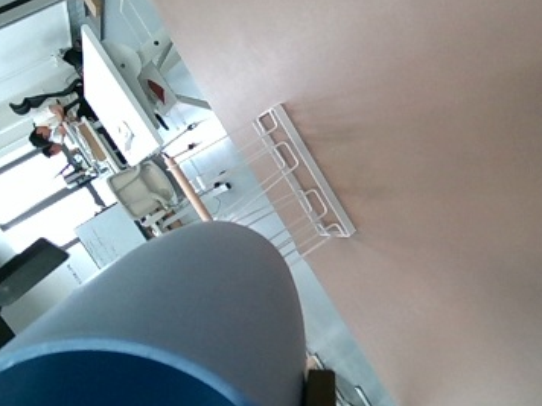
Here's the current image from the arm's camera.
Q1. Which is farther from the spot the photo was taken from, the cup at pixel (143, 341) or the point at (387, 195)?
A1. point at (387, 195)

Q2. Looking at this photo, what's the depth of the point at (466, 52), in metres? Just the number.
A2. 0.459

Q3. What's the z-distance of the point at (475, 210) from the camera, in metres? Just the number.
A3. 0.583

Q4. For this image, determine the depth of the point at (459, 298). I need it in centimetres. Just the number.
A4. 73.5

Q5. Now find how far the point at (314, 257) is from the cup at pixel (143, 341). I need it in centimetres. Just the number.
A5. 113.2

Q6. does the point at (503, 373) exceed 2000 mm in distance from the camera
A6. Nope

